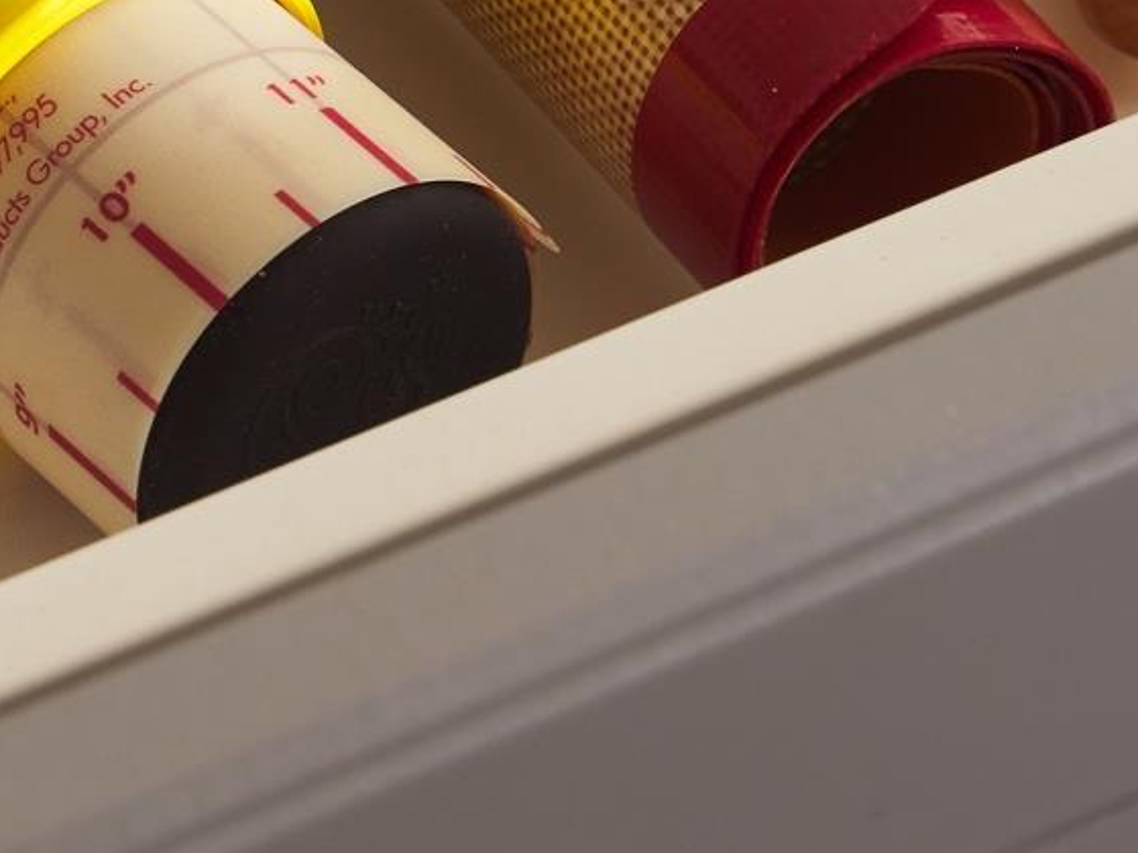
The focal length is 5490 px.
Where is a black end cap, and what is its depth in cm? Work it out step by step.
Position in the image: (343, 338)
Endpoints: (135, 483), (514, 226)
Apparent size = √((514 − 135)² + (483 − 226)²) = 458 px
Physical size ≈ 5.1 cm
Depth = focal length × physical size ÷ apparent size = 5490 × 5.1 ÷ 458 = 61.1 cm
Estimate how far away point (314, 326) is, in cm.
60.7
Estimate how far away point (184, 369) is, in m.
0.599
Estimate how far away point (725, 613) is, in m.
0.531
